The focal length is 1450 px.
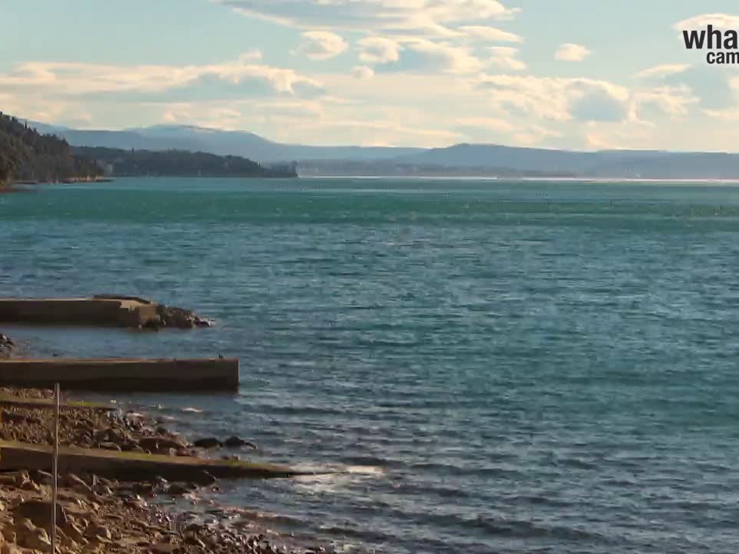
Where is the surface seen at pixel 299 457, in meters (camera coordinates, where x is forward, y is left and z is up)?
(29.78, 1.43, -3.71)

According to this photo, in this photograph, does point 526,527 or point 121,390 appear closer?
point 526,527

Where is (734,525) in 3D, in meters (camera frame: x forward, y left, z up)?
(25.31, -6.32, -4.31)

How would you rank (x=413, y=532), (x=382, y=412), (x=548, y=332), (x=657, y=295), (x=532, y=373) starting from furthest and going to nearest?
(x=657, y=295) > (x=548, y=332) > (x=532, y=373) > (x=382, y=412) > (x=413, y=532)

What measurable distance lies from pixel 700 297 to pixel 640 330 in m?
17.5

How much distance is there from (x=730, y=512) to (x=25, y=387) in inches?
745

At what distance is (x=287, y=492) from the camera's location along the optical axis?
2669 cm

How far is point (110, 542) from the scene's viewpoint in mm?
21254

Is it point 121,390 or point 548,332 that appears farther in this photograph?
point 548,332

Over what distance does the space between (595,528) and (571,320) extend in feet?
121

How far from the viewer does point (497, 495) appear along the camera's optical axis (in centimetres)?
2687

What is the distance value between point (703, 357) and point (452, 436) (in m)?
19.2

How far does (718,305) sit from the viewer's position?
229 ft

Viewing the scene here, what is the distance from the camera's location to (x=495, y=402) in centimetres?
3793

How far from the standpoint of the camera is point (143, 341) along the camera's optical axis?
50.3m

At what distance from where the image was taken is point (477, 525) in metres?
24.6

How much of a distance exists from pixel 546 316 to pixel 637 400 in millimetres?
24023

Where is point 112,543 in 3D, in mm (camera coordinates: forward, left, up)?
(21254, 3793, -3931)

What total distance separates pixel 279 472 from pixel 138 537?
5975 mm

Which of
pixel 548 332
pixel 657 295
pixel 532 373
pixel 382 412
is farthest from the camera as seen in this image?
pixel 657 295

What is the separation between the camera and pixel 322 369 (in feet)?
143

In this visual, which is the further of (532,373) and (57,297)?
(57,297)

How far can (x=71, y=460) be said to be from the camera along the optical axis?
26564 mm
